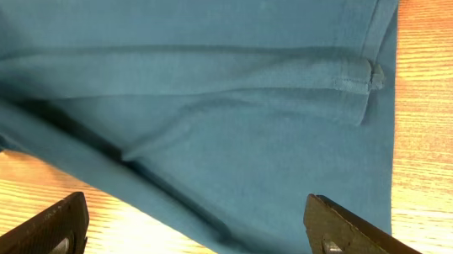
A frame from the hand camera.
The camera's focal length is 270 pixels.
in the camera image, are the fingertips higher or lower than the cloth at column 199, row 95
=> lower
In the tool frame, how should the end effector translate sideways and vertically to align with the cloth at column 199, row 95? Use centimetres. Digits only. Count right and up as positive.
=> [-0.4, -3.9]
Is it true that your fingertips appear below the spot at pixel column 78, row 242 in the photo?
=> no
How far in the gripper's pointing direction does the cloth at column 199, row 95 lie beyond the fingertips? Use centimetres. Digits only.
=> 20.0
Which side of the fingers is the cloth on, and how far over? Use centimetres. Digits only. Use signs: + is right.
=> -0.4
